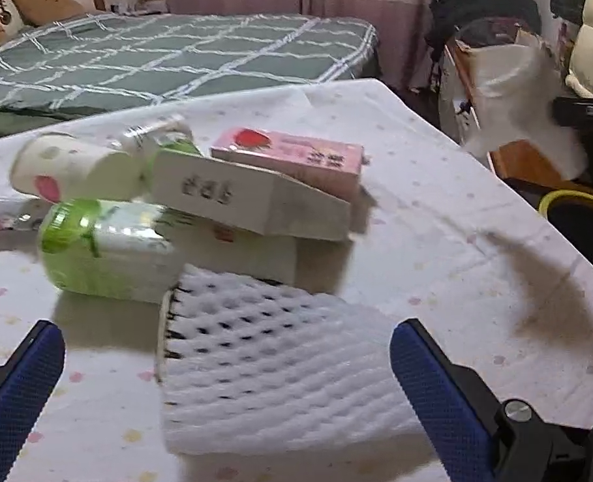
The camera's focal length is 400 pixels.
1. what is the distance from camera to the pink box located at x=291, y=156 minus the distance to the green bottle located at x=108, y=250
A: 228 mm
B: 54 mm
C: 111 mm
C
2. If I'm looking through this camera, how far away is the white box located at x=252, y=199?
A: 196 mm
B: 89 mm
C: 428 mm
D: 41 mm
A
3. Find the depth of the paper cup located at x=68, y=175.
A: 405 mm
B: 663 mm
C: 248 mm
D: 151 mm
C
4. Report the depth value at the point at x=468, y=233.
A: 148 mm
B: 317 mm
B
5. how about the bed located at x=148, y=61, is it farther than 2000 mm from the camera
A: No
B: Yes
A
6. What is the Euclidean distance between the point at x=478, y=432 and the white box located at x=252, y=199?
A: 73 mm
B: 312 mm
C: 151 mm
C
